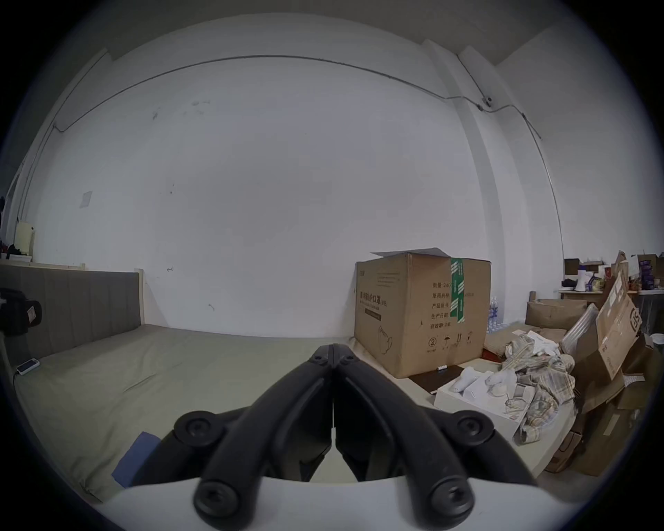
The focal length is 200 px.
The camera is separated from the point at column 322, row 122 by 129.0 cm.
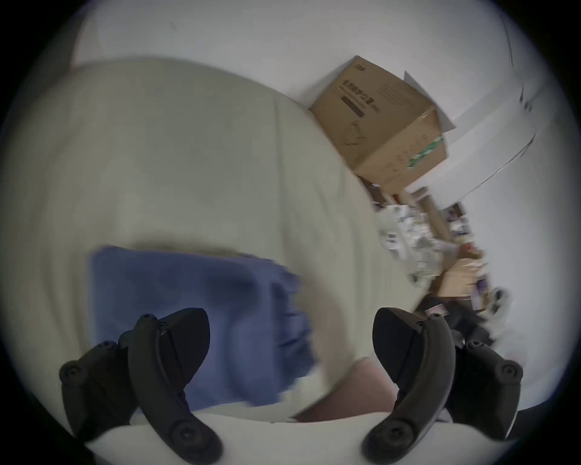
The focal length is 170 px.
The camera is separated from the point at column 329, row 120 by 79.4 cm.
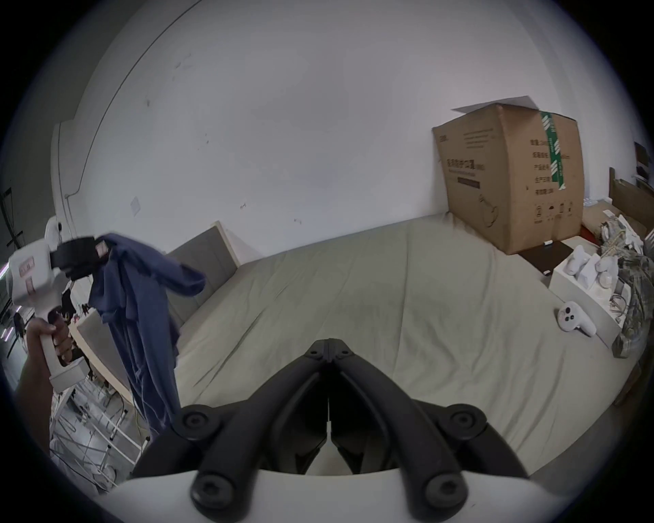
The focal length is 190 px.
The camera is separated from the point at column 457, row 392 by 23.7 cm.
